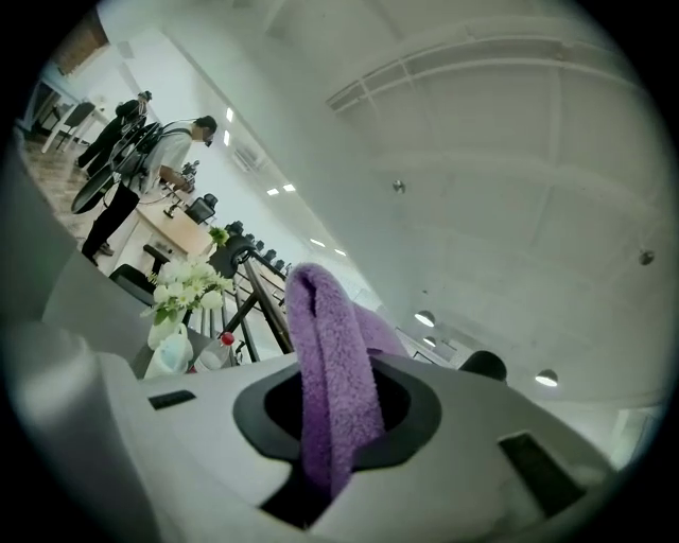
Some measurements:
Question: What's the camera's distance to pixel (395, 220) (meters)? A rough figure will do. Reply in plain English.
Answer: The depth is 3.1 m.

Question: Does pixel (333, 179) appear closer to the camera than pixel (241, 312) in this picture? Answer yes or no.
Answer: No.

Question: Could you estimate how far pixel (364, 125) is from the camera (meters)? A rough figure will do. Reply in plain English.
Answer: I'd say 2.0 m.

